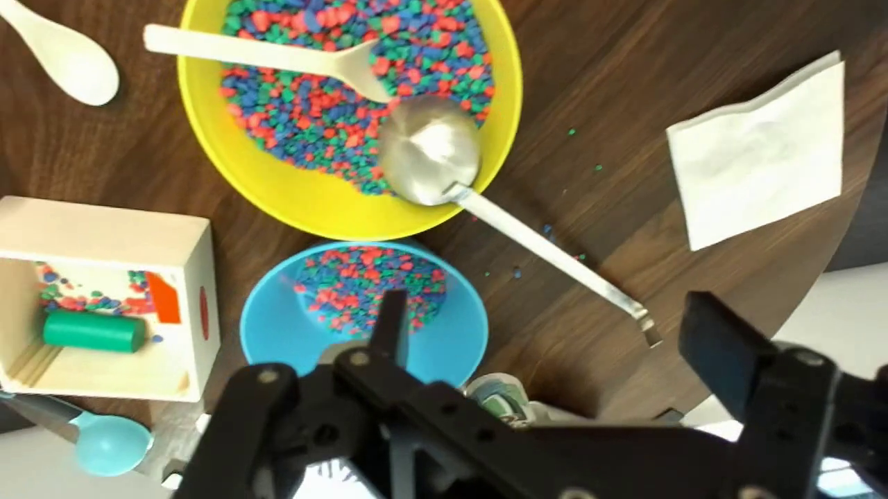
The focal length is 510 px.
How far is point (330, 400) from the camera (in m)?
0.111
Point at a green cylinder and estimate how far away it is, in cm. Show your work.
Location: (93, 330)
Opposite edges: (92, 349), (96, 313)
Apparent size = √((96 − 92)² + (349 − 313)²) = 36 px
Physical size ≈ 2.9 cm
Depth = focal length × physical size ÷ apparent size = 510 × 2.9 ÷ 36 = 41.1 cm
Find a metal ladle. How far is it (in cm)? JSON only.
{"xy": [431, 150], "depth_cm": 28.8}
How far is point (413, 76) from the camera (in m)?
0.304
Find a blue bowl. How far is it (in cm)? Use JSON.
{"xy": [451, 353], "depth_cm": 41.2}
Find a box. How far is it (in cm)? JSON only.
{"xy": [97, 229], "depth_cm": 33.8}
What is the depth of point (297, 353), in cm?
41.2
